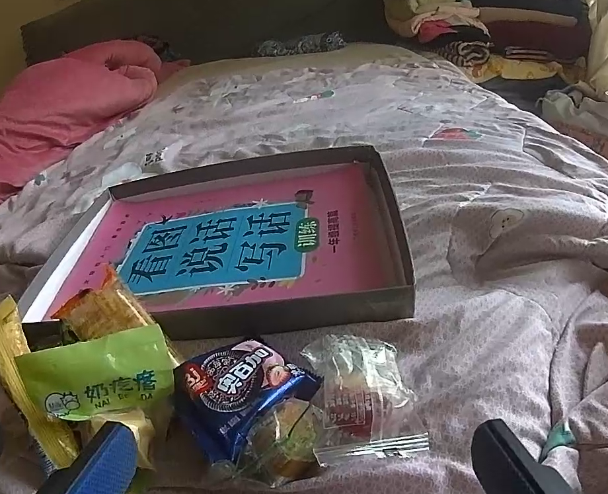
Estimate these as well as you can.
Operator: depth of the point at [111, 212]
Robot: About 421 mm
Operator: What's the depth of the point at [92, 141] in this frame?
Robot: About 797 mm
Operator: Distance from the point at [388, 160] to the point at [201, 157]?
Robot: About 265 mm
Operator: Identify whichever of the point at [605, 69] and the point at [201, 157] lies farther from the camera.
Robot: The point at [605, 69]
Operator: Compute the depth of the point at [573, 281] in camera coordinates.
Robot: About 263 mm
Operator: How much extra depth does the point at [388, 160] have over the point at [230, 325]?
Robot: About 197 mm
